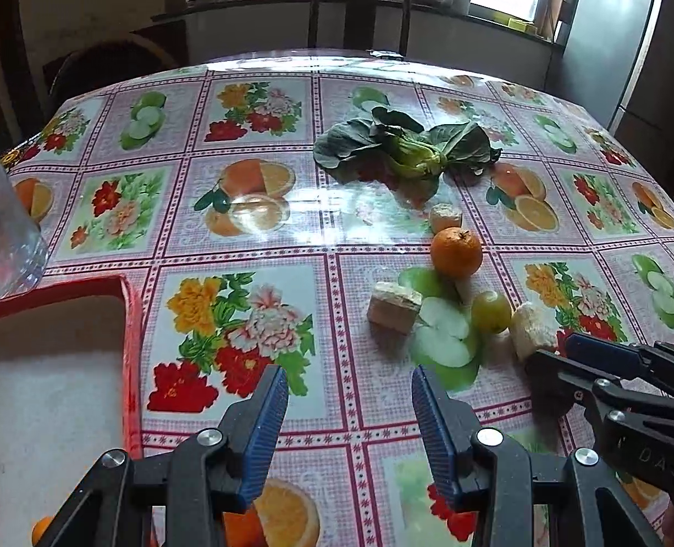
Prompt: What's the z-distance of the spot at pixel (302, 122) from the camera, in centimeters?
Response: 31.2 cm.

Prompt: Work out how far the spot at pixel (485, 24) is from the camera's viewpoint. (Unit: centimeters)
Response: 111.9 cm.

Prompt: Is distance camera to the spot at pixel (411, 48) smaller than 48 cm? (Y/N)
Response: N.

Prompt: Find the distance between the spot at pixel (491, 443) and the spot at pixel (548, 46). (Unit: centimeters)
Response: 189.1 cm.

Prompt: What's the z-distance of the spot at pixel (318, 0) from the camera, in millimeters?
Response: 992 mm.

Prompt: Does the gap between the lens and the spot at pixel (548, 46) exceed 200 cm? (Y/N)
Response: N.

